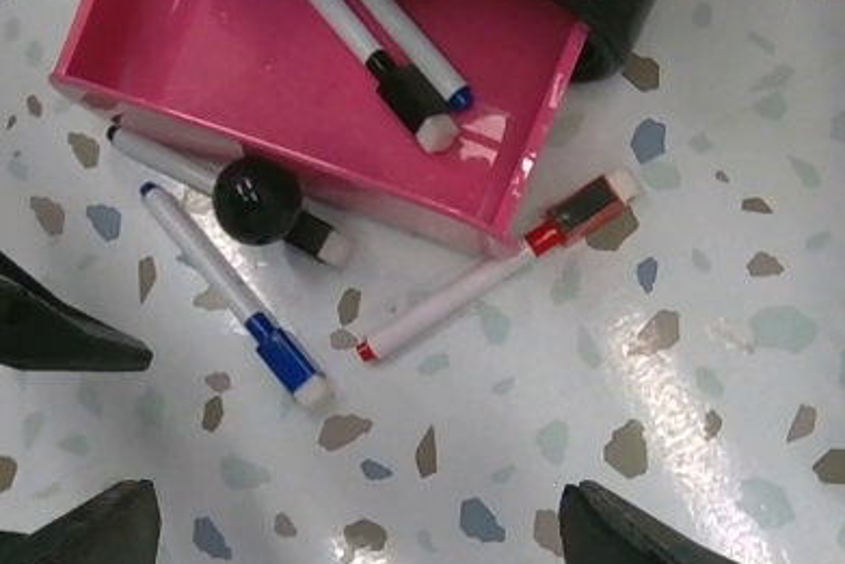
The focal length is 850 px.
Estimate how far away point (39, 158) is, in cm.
35.1
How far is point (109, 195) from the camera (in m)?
0.343
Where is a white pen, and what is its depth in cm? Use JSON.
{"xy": [435, 63], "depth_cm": 28.8}
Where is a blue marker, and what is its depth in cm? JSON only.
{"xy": [290, 364], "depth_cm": 30.9}
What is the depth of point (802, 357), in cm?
28.0
